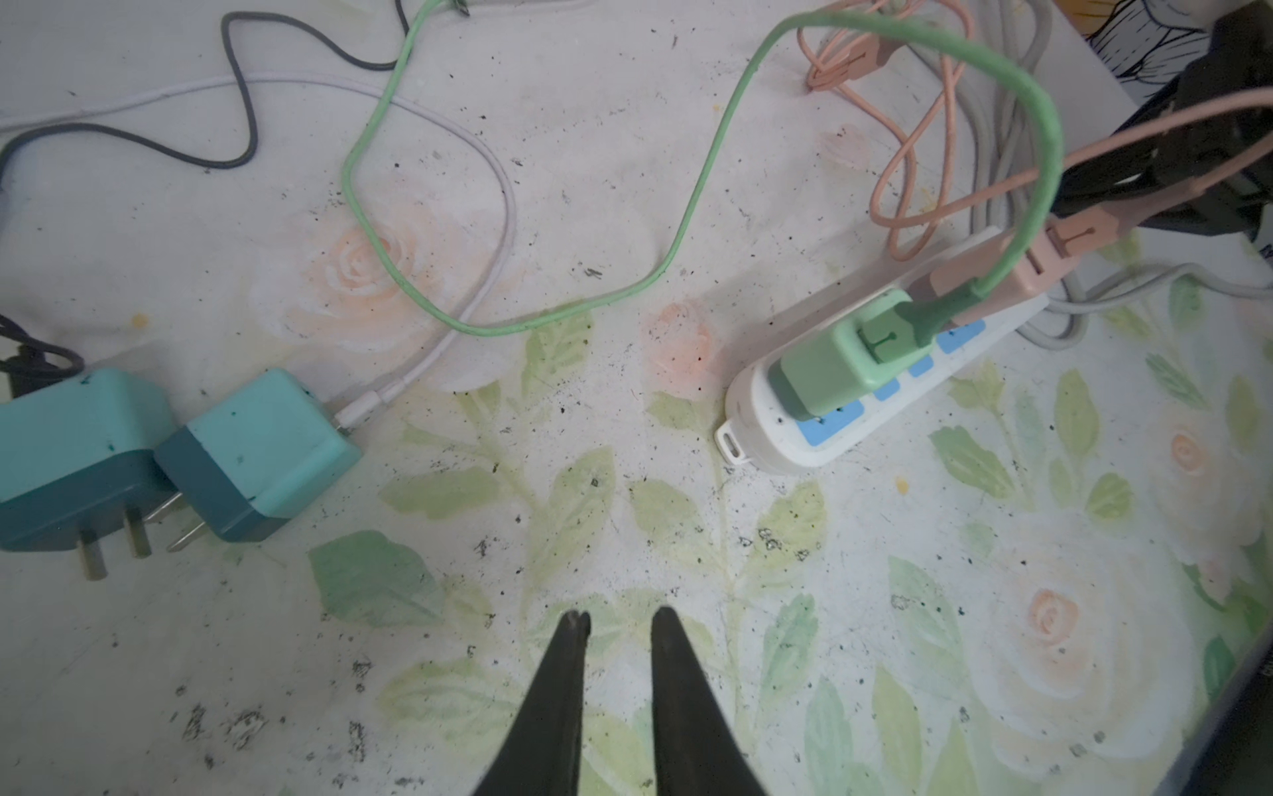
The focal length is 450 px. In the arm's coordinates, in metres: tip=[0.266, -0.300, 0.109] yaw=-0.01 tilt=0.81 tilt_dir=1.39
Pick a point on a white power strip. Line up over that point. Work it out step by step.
White power strip: at (758, 430)
Where the gripper would land: (574, 595)
Offset right in the picture ≈ 0.075 m
Offset up in the picture ≈ 0.062 m
Picture right, in the arm's axes = (cos(yaw), sin(yaw)) = (cos(-0.01), sin(-0.01)) = (1.000, -0.010)
Picture up, in the arm's axes = (-sin(yaw), cos(yaw)) = (0.010, 1.000)
Move = offset right * picture right + offset up * picture up = 0.075 * (1.000, -0.010) + 0.062 * (0.010, 1.000) = (0.076, 0.061) m
New position = tip + move = (0.266, -0.300) + (0.076, 0.061) = (0.342, -0.239) m
Distance to move = sqrt(0.076^2 + 0.061^2) = 0.097 m
Already lined up (within 0.02 m)? 0.097 >= 0.02, so no
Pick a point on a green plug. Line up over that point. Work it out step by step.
Green plug: at (837, 359)
Where the gripper would land: (574, 595)
Offset right in the picture ≈ 0.087 m
Offset up in the picture ≈ 0.077 m
Picture right, in the arm's axes = (cos(yaw), sin(yaw)) = (cos(-0.01), sin(-0.01)) = (1.000, -0.010)
Picture up, in the arm's axes = (-sin(yaw), cos(yaw)) = (0.010, 1.000)
Move = offset right * picture right + offset up * picture up = 0.087 * (1.000, -0.010) + 0.077 * (0.010, 1.000) = (0.088, 0.076) m
New position = tip + move = (0.266, -0.300) + (0.088, 0.076) = (0.354, -0.224) m
Distance to move = sqrt(0.088^2 + 0.076^2) = 0.116 m
Already lined up (within 0.02 m)? 0.116 >= 0.02, so no
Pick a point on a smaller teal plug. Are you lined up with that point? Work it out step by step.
Smaller teal plug: at (259, 455)
Where the gripper would land: (574, 595)
Offset right in the picture ≈ -0.110 m
Offset up in the picture ≈ 0.045 m
Picture right, in the arm's axes = (cos(yaw), sin(yaw)) = (cos(-0.01), sin(-0.01)) = (1.000, -0.010)
Picture up, in the arm's axes = (-sin(yaw), cos(yaw)) = (0.010, 1.000)
Move = offset right * picture right + offset up * picture up = -0.110 * (1.000, -0.010) + 0.045 * (0.010, 1.000) = (-0.110, 0.046) m
New position = tip + move = (0.266, -0.300) + (-0.110, 0.046) = (0.156, -0.254) m
Distance to move = sqrt((-0.110)^2 + 0.046^2) = 0.119 m
Lined up (within 0.02 m)? 0.119 >= 0.02, so no
